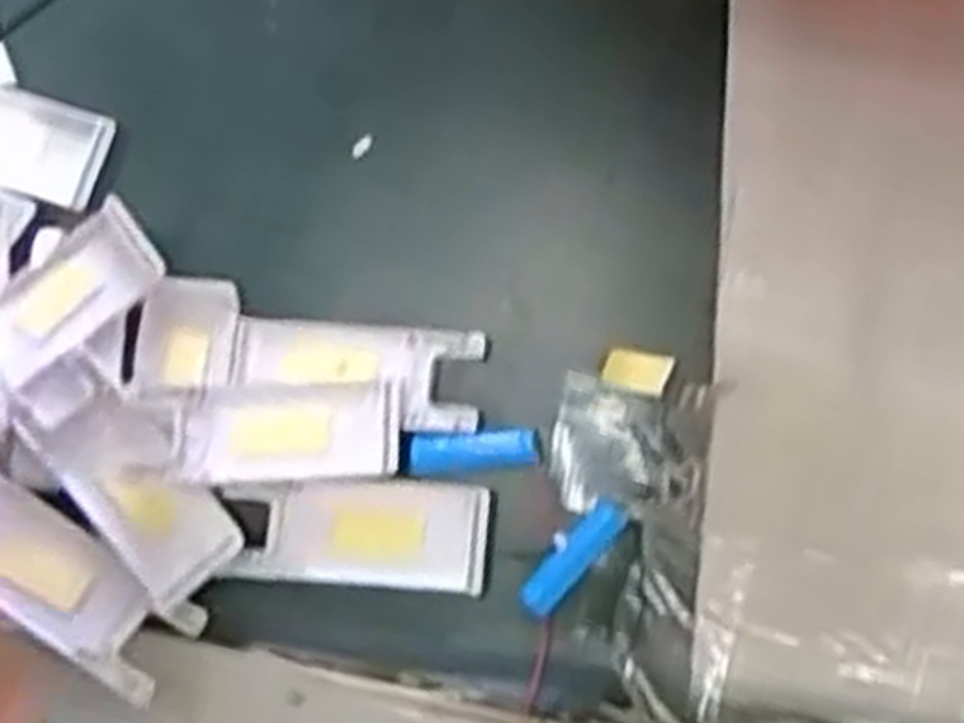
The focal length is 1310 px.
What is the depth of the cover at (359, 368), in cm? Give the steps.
Opposite edges: (234, 342), (486, 359)
Real span ≈ 10.2 cm
Span in pixels = √((486 - 234)² + (359 - 342)²) = 253 px
Depth = focal length · real span / span in pixels = 1310 · 10.2 / 253 = 52.8 cm
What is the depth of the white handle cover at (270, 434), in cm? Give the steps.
Opposite edges: (145, 417), (396, 400)
Real span ≈ 10.0 cm
Span in pixels = √((396 - 145)² + (417 - 400)²) = 252 px
Depth = focal length · real span / span in pixels = 1310 · 10.0 / 252 = 52.0 cm
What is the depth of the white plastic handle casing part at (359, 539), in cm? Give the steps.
Opposite edges: (232, 562), (486, 579)
Real span ≈ 10.0 cm
Span in pixels = √((486 - 232)² + (579 - 562)²) = 255 px
Depth = focal length · real span / span in pixels = 1310 · 10.0 / 255 = 51.4 cm
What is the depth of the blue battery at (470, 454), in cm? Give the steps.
Opposite edges: (400, 458), (541, 450)
Real span ≈ 5.6 cm
Span in pixels = √((541 - 400)² + (458 - 450)²) = 141 px
Depth = focal length · real span / span in pixels = 1310 · 5.6 / 141 = 52.0 cm
